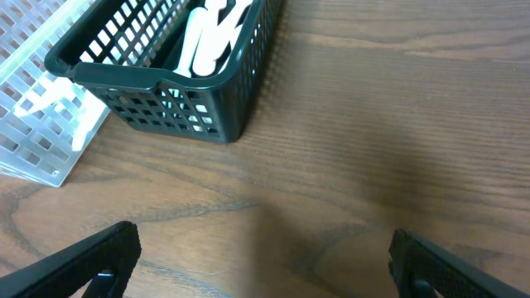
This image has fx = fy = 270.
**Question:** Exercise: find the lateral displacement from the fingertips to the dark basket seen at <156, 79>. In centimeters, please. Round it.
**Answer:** left by 6

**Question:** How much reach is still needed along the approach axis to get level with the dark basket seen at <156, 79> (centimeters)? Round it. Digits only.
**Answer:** 7

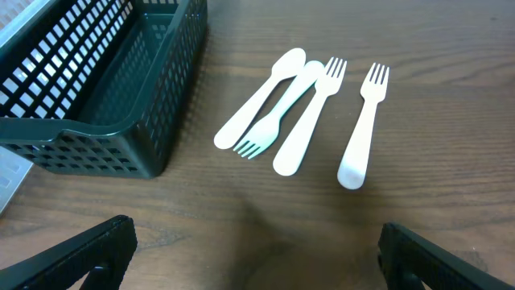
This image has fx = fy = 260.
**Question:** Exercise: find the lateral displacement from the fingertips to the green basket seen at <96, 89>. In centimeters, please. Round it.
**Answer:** left by 18

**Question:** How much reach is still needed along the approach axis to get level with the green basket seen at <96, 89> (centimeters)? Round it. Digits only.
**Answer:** 21

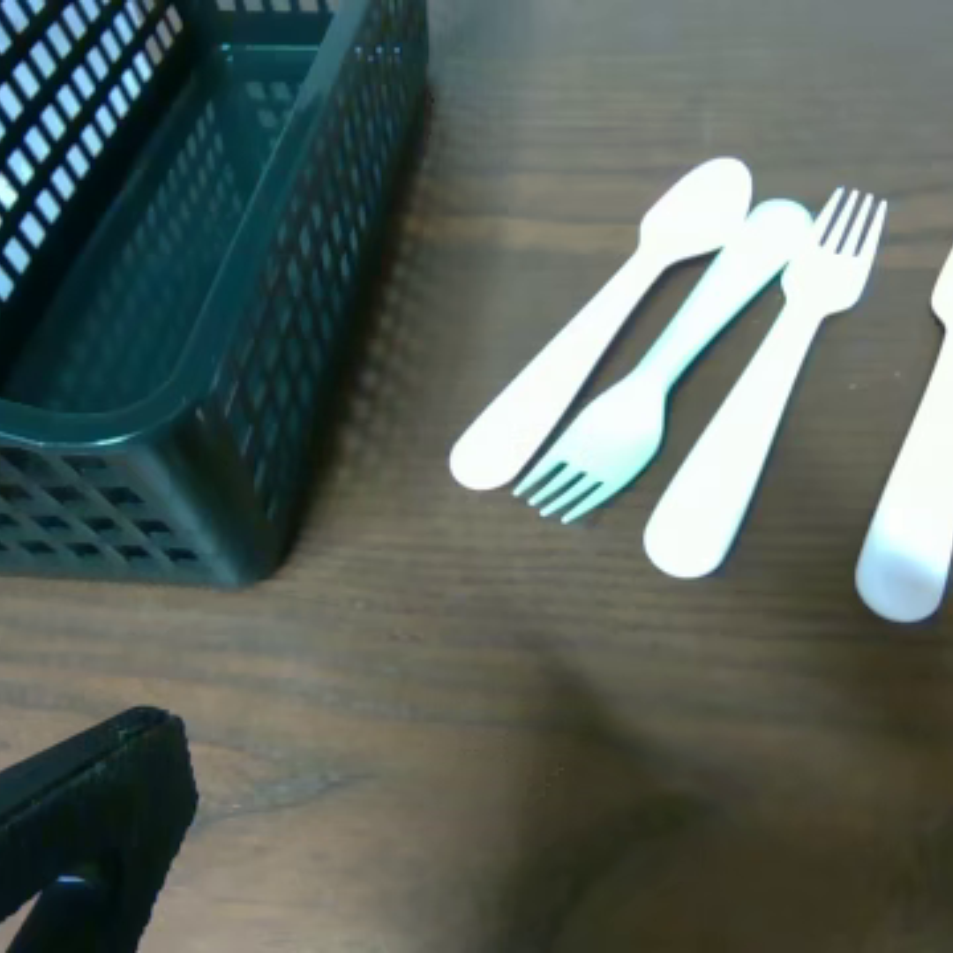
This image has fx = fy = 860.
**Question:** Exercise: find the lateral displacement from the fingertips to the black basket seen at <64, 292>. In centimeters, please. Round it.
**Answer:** left by 18

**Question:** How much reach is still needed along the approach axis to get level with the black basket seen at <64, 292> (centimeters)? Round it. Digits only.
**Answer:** 21

